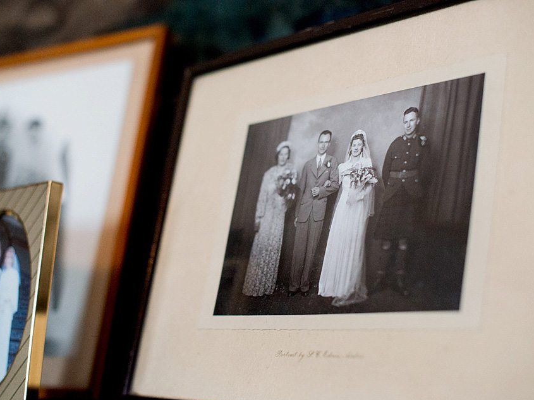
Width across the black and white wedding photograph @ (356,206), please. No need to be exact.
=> The black and white wedding photograph @ (356,206) has a width of 21 cm.
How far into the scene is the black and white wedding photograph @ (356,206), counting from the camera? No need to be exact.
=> Measured from the camera, the black and white wedding photograph @ (356,206) is 57 cm away.
